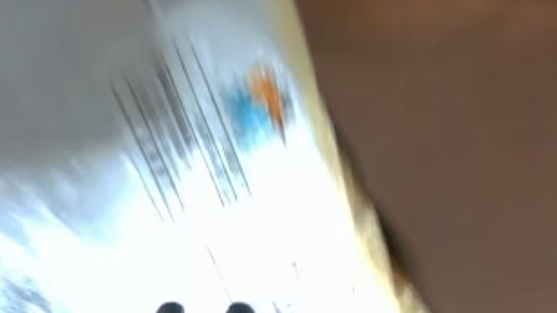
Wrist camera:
Need depth of the surface at (103,53) from the camera. I need it in inches. Round it. -> 6 in
Camera-wise, the surface at (501,221) or the surface at (93,246), which is closer? -> The surface at (93,246)
How far does the surface at (292,223) sit from the surface at (501,221) in inches? Round it. -> 3 in
